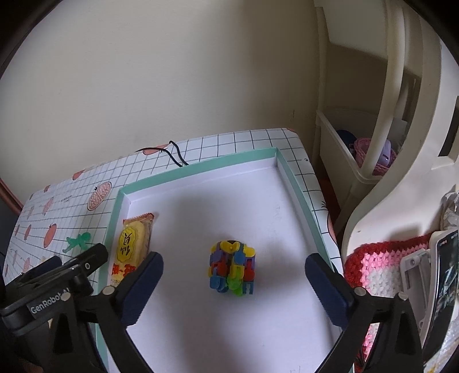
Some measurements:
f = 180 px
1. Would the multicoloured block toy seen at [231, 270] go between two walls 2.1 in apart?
Yes
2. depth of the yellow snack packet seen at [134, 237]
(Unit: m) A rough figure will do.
0.17 m
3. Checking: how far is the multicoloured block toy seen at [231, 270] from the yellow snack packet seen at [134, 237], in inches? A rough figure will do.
5 in
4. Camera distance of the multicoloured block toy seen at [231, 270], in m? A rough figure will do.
0.13 m
